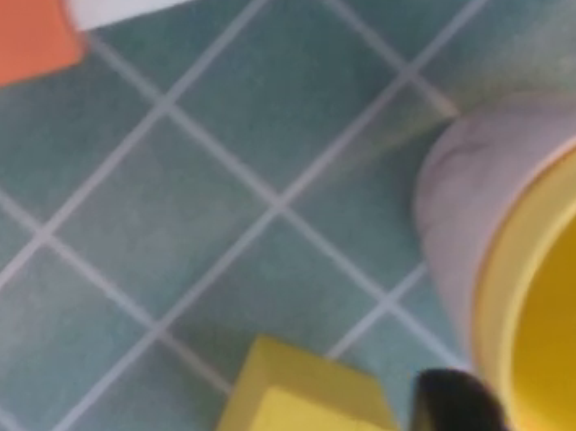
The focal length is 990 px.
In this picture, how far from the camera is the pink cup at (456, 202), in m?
around 0.21 m

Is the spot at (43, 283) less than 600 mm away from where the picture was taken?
yes

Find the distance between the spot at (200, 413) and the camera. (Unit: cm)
around 27 cm

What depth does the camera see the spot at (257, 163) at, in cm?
around 26 cm

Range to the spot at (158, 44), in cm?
around 25 cm

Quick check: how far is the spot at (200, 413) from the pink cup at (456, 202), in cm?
around 10 cm

